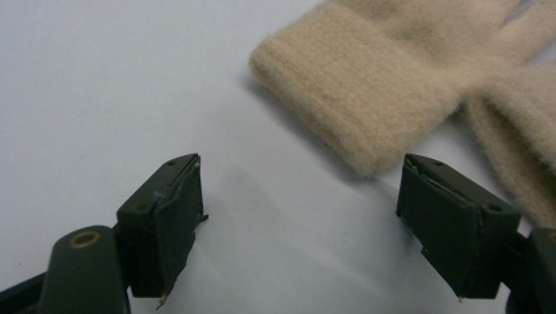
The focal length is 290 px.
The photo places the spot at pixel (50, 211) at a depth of 10.4 cm.
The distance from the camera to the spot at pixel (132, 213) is 6.0 cm.
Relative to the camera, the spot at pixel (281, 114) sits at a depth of 12.9 cm.
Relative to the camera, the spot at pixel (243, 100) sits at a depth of 13.2 cm.
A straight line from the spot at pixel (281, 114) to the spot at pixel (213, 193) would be 4.6 cm long.
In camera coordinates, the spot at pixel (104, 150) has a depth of 11.8 cm.
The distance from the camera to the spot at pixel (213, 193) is 10.9 cm.
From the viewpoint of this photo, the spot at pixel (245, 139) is 12.2 cm away.
